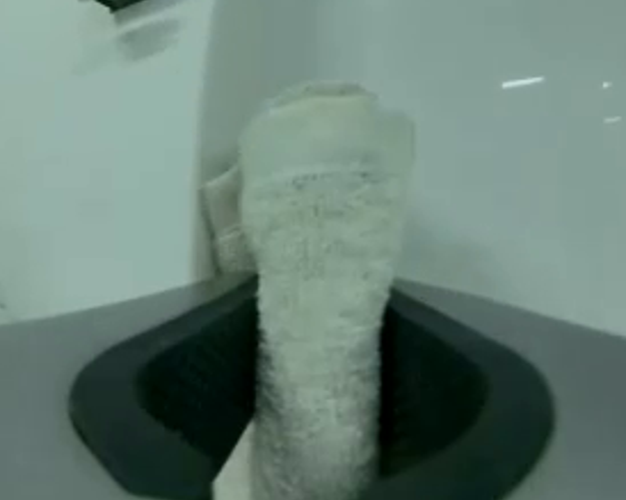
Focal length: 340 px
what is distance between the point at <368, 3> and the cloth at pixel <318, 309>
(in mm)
141 mm
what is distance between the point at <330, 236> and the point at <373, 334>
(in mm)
29 mm
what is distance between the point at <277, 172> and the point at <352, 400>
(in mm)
64 mm
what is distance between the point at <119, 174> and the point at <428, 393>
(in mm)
662 mm
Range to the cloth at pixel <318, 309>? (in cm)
9 cm
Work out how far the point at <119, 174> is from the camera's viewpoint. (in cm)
60 cm
